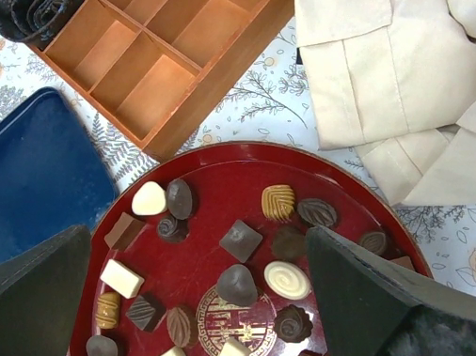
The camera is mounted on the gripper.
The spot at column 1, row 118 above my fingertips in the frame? Yes
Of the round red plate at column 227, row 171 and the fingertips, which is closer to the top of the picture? The round red plate at column 227, row 171
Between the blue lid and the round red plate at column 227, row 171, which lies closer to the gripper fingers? The round red plate
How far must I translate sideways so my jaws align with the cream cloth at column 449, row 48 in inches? Right by 7.0 in
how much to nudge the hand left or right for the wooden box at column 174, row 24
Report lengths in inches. Left by 1.0 in
